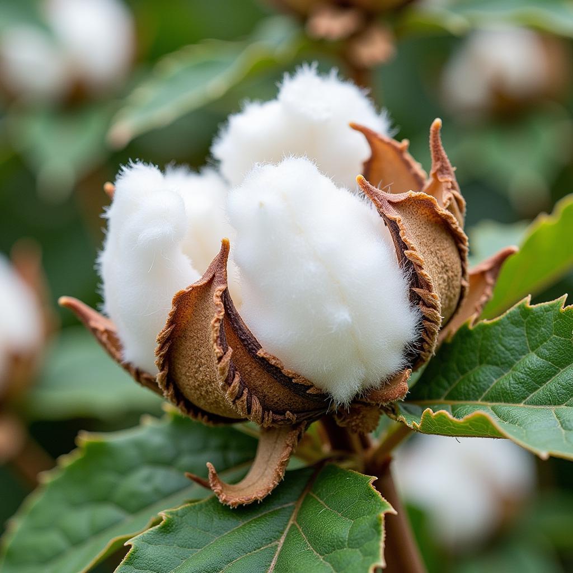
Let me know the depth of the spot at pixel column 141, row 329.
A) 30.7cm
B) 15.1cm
B) 15.1cm
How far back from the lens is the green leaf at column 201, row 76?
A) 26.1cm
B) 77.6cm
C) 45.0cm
A) 26.1cm
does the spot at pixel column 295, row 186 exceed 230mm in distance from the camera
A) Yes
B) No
B) No
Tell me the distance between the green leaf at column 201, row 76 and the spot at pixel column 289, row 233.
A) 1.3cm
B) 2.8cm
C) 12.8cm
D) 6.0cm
C) 12.8cm
